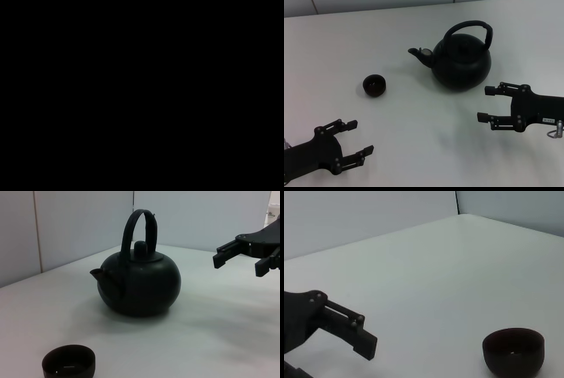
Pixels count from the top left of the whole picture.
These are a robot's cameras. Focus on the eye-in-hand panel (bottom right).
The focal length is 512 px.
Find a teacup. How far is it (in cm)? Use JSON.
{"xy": [514, 355], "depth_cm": 40.5}
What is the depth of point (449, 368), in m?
0.454
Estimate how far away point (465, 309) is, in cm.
57.2
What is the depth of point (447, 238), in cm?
86.1
